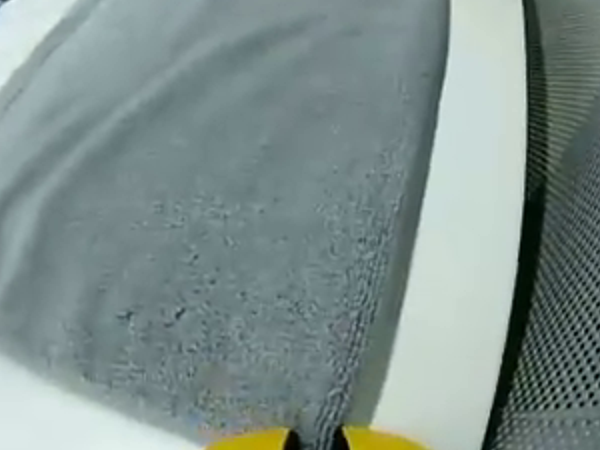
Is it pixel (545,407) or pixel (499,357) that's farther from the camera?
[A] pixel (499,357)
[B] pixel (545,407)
[A]
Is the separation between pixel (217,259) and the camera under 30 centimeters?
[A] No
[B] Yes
[B]
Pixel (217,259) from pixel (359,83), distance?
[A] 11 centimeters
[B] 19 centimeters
[A]
